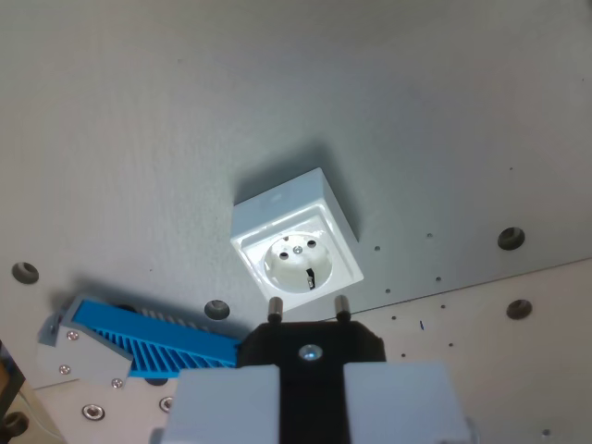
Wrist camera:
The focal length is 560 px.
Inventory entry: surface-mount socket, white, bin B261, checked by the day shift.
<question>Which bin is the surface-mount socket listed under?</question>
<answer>It is listed under bin B261.</answer>
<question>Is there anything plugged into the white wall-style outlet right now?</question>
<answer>No, the outlet is empty.</answer>
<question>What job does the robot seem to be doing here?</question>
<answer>Inserting a plug into a socket</answer>
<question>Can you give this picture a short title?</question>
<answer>Robot Lining Up With an Outlet</answer>
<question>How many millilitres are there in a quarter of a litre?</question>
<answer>250 millilitres</answer>
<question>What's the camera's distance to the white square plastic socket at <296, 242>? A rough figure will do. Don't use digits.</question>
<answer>thirty-four centimetres</answer>
